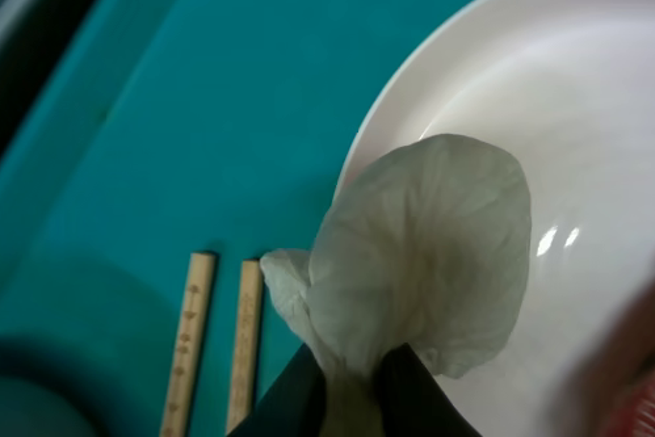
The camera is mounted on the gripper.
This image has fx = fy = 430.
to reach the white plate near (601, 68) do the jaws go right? yes
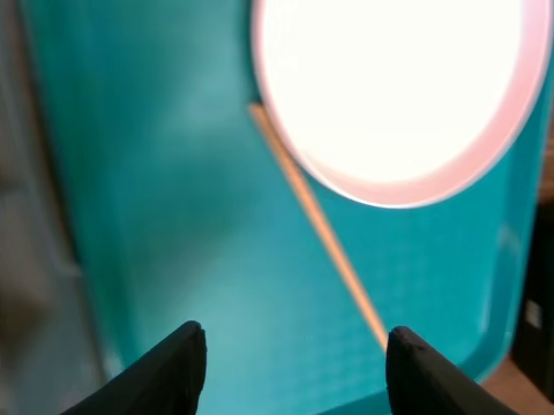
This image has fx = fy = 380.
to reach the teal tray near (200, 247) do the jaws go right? no
